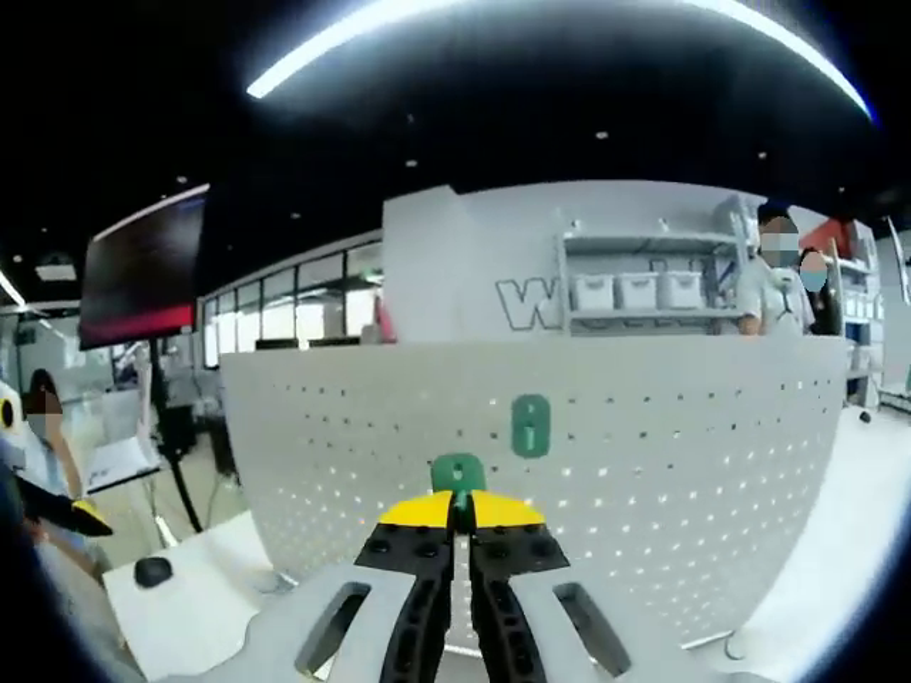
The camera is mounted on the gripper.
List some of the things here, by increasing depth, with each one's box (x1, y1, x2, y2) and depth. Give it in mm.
- white perforated pegboard: [222, 337, 844, 643], 157 mm
- white storage bin: [658, 272, 706, 309], 1633 mm
- white storage bin: [615, 273, 659, 310], 1796 mm
- white metal shelf: [564, 232, 737, 256], 1822 mm
- white metal shelf: [571, 309, 743, 322], 1876 mm
- white storage bin: [574, 275, 615, 310], 1887 mm

